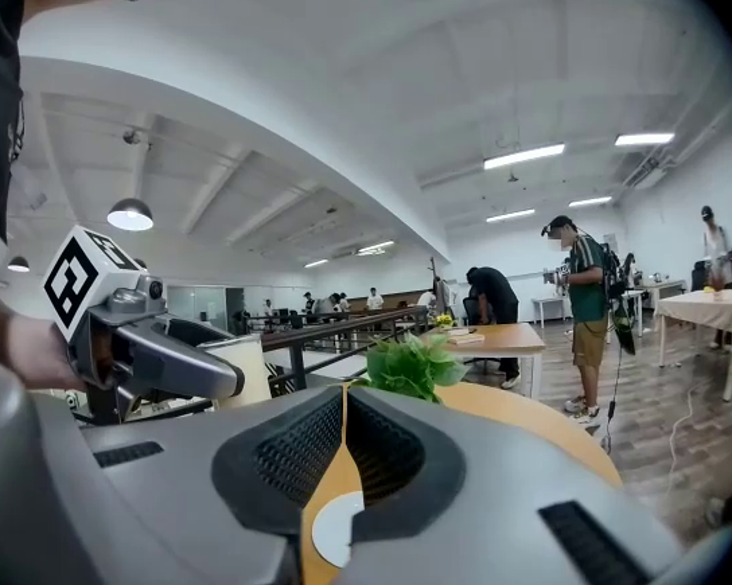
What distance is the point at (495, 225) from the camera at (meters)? 5.09 metres
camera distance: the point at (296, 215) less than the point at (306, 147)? no
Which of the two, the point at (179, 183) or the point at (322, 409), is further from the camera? the point at (179, 183)
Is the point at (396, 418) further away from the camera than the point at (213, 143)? no
